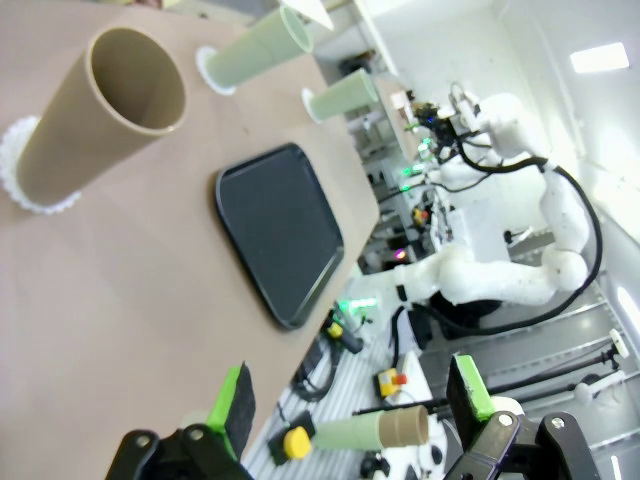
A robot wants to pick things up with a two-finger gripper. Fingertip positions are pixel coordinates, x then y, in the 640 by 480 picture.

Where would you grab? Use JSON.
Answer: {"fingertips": [[56, 69], [141, 164]]}

